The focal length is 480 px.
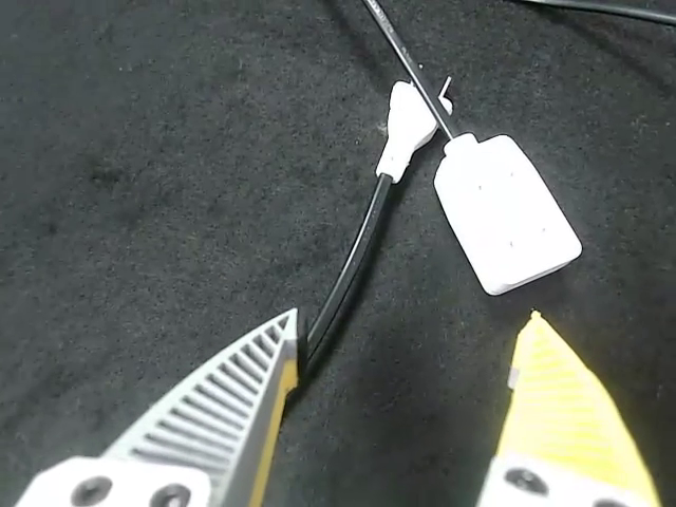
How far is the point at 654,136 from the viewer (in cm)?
18.5

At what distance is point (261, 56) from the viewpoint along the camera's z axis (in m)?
0.211

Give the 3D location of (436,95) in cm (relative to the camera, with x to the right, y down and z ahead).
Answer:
(4.2, -5.8, 18.3)

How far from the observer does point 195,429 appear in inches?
3.42

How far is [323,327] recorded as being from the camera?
6.15 inches

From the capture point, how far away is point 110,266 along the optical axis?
0.180 m

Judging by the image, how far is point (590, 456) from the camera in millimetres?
80

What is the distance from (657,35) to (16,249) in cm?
27.5

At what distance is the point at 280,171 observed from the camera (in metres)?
0.190

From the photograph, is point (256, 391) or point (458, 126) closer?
point (256, 391)

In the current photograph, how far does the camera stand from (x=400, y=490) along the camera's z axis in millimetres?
148

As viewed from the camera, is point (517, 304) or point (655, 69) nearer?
point (517, 304)

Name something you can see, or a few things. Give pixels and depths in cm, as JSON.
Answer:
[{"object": "white outlet socket", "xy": [505, 212], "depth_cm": 15.6}, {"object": "white two-prong plug", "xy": [408, 126], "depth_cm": 18.1}]

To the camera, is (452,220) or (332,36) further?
(332,36)

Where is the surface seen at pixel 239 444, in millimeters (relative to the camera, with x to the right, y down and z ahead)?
(-15, 34, 84)

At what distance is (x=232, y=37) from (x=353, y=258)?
0.121 m

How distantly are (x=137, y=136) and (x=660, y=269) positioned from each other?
204 mm
